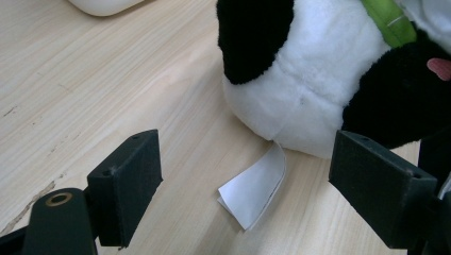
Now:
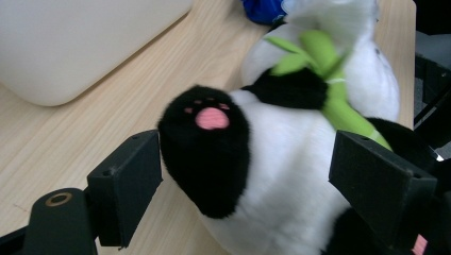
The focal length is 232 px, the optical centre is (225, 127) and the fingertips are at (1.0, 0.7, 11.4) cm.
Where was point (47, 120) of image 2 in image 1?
[91, 28]
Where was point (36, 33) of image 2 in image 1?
out of view
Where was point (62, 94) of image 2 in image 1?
[105, 5]
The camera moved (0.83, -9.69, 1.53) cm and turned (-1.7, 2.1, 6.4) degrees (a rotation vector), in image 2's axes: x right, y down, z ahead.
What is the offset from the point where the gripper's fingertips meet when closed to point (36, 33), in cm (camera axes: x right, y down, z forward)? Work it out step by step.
In image 1: out of view, so can't triangulate
Estimated depth ≈ 17.3 cm
Right of the camera ≈ -14.3 cm
Down from the camera ≈ -7.1 cm
Offset = (right, down, depth) − fingertips = (-14.3, -7.1, 17.3) − (1.0, 0.7, 11.4) = (-15.3, -7.8, 5.9) cm
Would closing now pinch that exact spot? no
